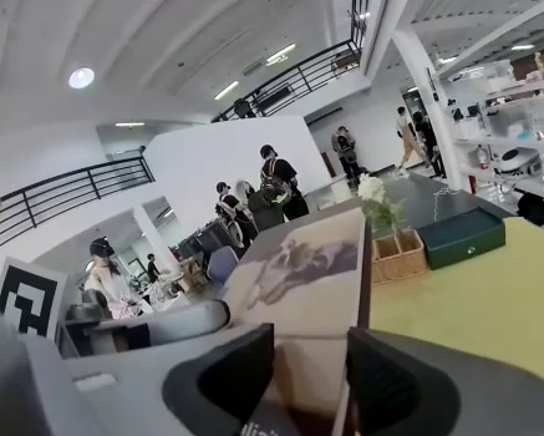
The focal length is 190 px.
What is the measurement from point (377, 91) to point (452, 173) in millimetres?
3952

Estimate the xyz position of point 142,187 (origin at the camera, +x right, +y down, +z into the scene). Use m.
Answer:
(-3.224, -0.784, 4.389)

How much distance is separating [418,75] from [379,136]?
11.133ft

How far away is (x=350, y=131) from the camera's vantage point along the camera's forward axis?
4934 millimetres

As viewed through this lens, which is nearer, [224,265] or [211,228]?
[224,265]

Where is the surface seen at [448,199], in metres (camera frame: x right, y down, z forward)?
(2.297, -0.295, 1.823)

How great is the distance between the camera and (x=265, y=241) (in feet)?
0.65

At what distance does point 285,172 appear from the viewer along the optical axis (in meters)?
2.45

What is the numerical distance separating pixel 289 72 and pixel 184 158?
349.0cm

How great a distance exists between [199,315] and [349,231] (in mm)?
139

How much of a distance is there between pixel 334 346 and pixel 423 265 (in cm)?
51.1

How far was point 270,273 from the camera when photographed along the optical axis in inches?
5.85

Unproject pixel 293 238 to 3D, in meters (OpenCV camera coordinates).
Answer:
(0.019, 0.018, 0.167)

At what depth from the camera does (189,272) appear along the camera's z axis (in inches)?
151.67

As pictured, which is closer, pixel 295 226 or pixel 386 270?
pixel 295 226

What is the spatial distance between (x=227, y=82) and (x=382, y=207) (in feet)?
28.95

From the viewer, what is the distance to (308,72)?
4.38 m

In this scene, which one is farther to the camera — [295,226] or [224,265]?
[224,265]

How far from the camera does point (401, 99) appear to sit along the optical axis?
4.19 metres

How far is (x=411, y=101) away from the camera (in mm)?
4236

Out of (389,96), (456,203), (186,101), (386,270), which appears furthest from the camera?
(186,101)

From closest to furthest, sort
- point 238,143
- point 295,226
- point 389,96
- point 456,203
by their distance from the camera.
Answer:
point 295,226 < point 456,203 < point 238,143 < point 389,96

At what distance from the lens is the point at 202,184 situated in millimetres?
4230
